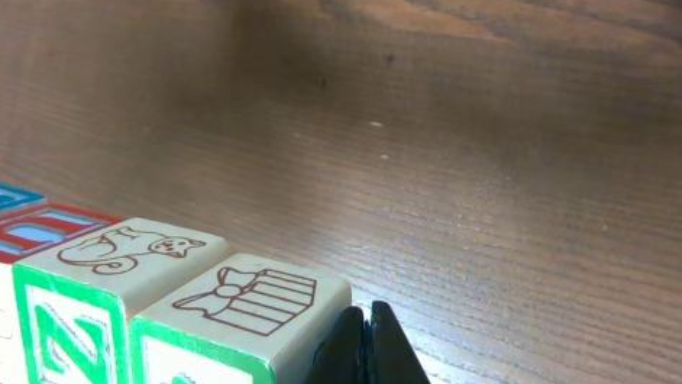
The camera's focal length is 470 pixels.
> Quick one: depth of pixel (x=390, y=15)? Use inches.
9.6 in
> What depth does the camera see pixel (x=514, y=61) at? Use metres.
0.222 m
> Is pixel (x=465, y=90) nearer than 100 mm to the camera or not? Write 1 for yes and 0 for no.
0
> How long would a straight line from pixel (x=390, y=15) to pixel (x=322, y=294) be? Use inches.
7.4 in
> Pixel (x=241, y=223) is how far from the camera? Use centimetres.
26.1 cm
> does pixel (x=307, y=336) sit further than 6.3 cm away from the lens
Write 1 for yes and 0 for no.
1
